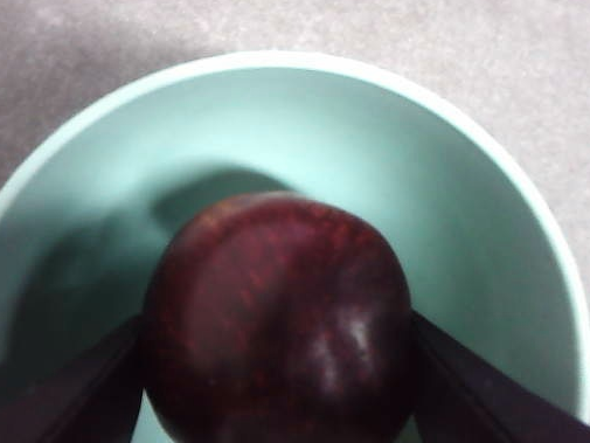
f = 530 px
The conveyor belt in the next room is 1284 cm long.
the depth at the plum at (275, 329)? 94 millimetres
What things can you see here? A round fruit, a bowl and dark gripper fingers
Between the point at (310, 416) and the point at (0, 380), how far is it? 60 millimetres
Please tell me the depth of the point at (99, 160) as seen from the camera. 112 millimetres
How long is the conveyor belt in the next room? 1284 cm
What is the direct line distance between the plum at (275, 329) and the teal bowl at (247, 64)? 51 millimetres
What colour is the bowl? The bowl is a pale teal green.
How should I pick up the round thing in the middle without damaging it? Grip it gently to avoid bruising
